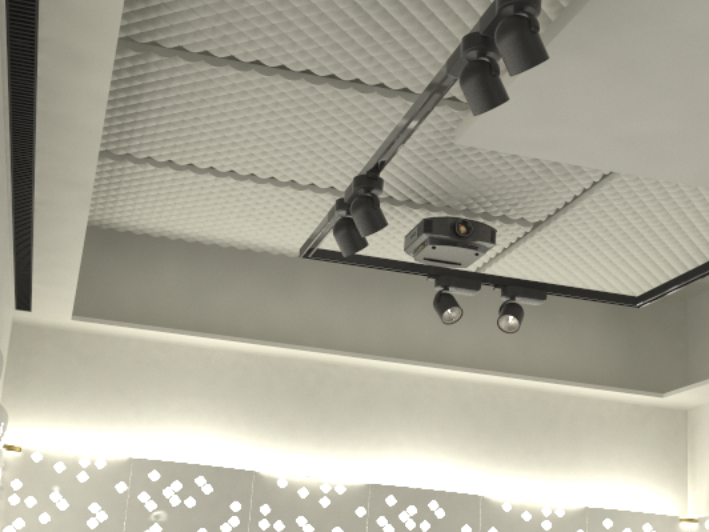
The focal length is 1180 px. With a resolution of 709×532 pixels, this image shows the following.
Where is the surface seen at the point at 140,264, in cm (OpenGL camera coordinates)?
(-110, 1, -606)

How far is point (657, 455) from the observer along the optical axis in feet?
21.5

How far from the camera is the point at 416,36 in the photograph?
370cm

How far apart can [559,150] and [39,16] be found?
1.63m

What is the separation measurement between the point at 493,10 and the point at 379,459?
3830 millimetres

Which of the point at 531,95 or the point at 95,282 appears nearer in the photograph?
the point at 531,95

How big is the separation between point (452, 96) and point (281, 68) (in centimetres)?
66

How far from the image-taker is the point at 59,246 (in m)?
4.50

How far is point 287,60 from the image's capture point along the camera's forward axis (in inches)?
154

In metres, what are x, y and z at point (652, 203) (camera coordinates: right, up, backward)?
(1.23, 0.26, -4.93)

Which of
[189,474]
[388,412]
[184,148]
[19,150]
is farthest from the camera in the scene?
[388,412]

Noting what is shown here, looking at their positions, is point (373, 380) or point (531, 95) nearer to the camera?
point (531, 95)

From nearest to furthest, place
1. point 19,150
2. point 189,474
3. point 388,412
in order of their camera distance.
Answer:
point 19,150 → point 189,474 → point 388,412

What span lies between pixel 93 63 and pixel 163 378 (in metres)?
3.16

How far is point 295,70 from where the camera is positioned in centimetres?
398

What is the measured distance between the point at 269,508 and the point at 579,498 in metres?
1.73

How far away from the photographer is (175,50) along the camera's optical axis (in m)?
3.98

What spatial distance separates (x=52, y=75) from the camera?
3062 mm

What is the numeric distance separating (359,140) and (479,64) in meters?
1.80

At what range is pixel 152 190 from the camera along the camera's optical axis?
5.24 meters

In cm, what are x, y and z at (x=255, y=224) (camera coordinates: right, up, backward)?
(-47, 19, -559)

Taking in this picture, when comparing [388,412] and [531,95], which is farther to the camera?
[388,412]

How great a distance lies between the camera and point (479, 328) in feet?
21.2
